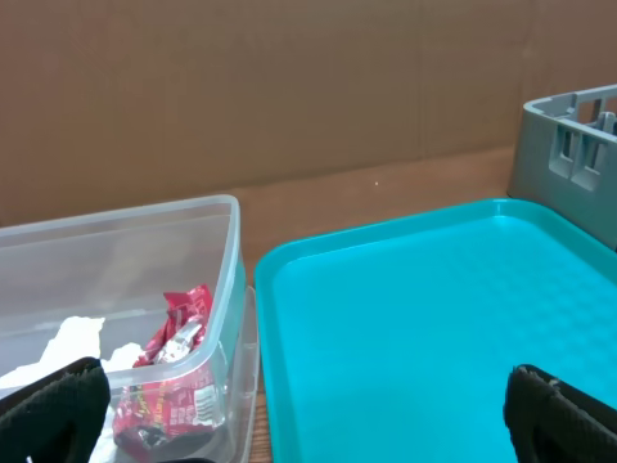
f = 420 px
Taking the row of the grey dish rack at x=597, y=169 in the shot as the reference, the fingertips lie below it.
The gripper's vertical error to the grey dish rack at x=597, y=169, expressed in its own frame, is 3.7 centimetres down.
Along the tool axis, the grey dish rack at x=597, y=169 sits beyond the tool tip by 27.8 centimetres.
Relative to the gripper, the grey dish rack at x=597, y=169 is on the right.
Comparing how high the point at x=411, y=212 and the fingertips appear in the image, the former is higher.
